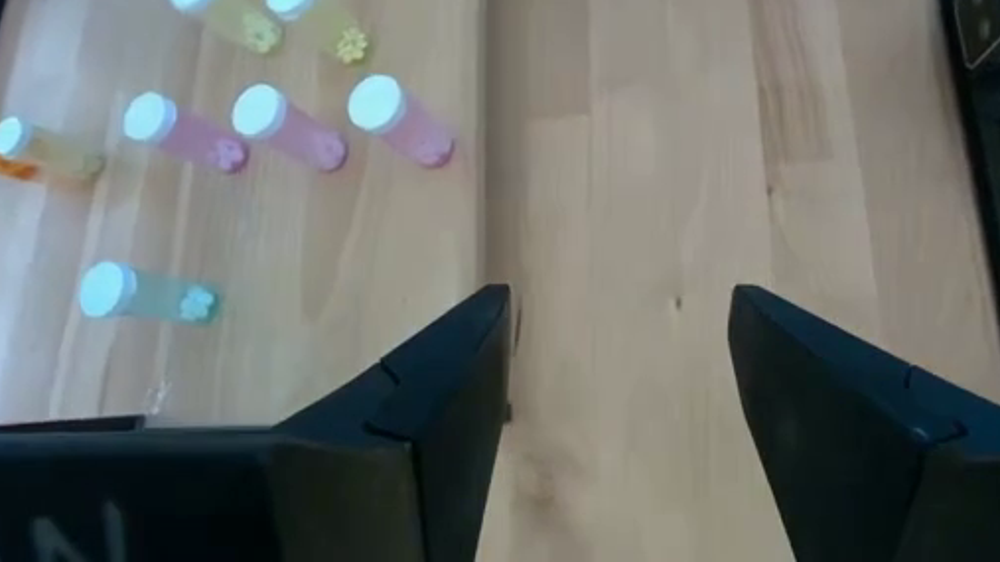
1. If I'm looking into the lens and want the small bottle @ (206,0) moved next to the pink bottle @ (385,111), do I move it to my right or left?
left
2. After a pan to centre the small bottle @ (206,0) that goes twice as far as needed, on which side of centre does the small bottle @ (206,0) end up, right or left?
right
